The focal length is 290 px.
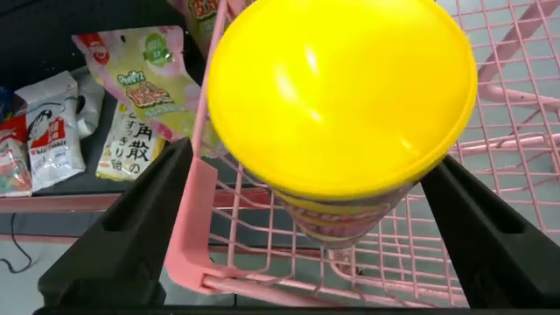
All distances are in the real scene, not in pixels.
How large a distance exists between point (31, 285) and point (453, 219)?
5.223 feet

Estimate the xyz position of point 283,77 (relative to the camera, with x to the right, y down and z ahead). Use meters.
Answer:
(0.002, -0.022, 0.081)

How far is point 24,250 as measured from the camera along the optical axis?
1.252m

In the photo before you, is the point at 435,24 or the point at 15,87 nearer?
the point at 435,24

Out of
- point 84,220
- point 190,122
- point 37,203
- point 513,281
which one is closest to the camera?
point 513,281

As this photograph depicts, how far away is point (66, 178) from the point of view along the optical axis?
56.4 centimetres

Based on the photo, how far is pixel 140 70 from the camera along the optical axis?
1.112 ft

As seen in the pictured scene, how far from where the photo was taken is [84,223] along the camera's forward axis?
106.2cm

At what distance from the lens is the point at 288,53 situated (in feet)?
0.272

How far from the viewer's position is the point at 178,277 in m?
0.167

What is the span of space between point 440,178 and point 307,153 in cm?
6.1

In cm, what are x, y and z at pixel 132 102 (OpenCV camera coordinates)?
(-19.8, -7.5, 39.5)

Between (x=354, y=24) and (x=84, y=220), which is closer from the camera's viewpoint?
(x=354, y=24)

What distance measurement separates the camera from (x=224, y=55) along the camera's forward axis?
9.1 centimetres

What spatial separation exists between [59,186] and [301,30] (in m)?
0.654

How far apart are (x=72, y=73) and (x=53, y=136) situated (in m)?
0.138

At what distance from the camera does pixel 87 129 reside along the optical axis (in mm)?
563
